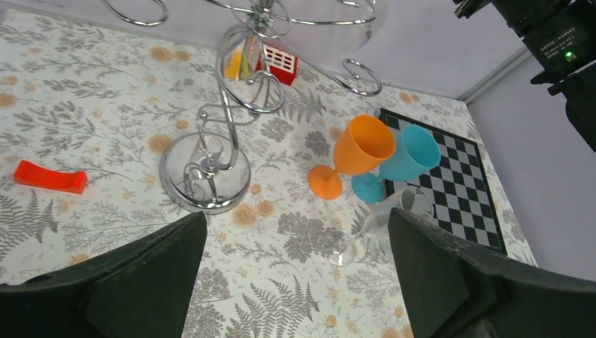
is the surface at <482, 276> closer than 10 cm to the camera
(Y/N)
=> Y
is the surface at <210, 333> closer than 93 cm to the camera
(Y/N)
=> Y
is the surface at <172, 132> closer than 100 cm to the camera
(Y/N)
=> Y
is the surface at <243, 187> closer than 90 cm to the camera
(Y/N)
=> Y
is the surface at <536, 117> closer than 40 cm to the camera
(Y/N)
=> N
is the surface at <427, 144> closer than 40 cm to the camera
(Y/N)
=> N
